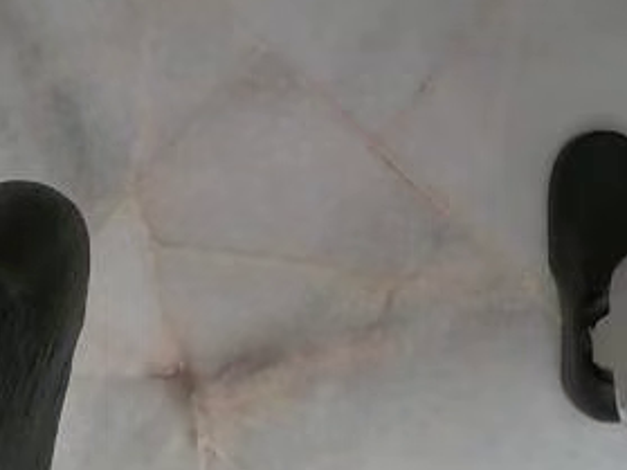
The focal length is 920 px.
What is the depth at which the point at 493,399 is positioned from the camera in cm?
64.6

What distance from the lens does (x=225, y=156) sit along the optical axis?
2.118 feet

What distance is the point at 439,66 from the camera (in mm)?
626

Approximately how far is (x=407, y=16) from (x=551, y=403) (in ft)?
0.947

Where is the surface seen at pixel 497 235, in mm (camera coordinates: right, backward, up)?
(127, -633, 1)

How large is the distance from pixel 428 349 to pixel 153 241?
0.692ft

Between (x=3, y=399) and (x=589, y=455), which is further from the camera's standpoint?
(x=589, y=455)

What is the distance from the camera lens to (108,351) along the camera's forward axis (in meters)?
0.673

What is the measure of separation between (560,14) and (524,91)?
0.058 meters

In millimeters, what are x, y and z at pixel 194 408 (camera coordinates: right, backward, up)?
(-88, -670, -125)

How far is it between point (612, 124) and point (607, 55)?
0.048m

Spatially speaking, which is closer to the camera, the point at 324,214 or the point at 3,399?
the point at 3,399

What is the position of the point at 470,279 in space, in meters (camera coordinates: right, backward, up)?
(0.109, -0.638, -0.030)

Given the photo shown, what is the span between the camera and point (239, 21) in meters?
0.633

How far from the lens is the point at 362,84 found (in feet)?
2.072

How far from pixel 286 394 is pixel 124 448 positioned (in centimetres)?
13.0

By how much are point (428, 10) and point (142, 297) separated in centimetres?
29.0

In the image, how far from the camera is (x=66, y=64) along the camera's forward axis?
64.4 cm

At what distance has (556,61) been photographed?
0.620m

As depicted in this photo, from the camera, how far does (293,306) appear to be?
653 millimetres
